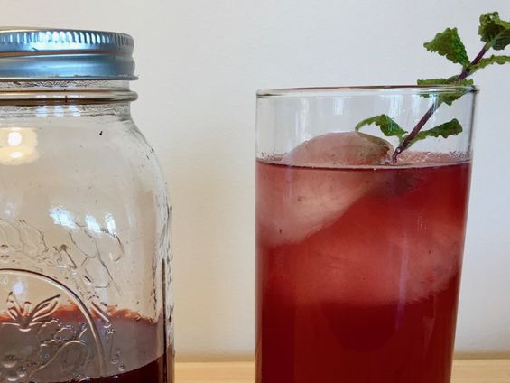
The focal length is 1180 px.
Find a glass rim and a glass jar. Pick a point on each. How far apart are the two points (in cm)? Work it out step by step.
Glass rim: at (366, 89), depth ≈ 37.7 cm
Glass jar: at (36, 296), depth ≈ 40.6 cm
Difference in the image plane ≈ 12.8 cm
Depth difference = 40.6 − 37.7 = 2.9 cm
Total distance = √(difference in the image plane² + depth difference²) = √(12.8² + 2.9²) = 13.1 cm
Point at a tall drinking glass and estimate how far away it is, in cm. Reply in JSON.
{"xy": [357, 311], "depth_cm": 38.9}
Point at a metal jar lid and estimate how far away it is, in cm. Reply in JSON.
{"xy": [25, 55], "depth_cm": 36.4}
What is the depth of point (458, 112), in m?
0.385
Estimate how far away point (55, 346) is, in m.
0.403
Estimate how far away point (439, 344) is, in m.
0.402
